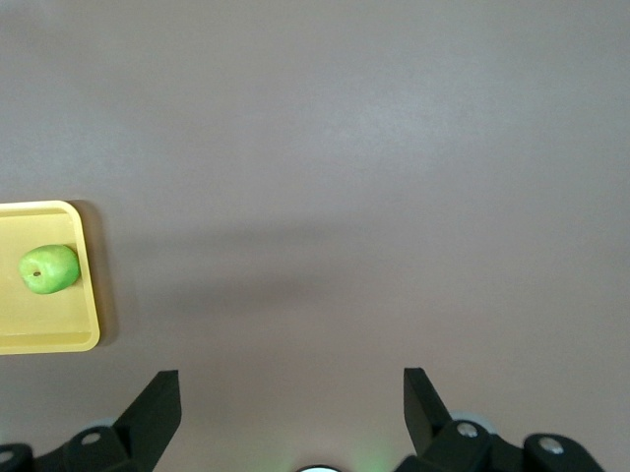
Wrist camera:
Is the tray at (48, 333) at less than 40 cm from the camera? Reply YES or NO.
NO

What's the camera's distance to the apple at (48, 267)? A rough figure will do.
The depth is 59 cm.

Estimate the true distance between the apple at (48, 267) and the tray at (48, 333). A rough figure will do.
approx 17 cm

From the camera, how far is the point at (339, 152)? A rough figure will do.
It's about 61 cm away.

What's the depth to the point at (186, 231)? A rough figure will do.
Estimated at 64 cm.

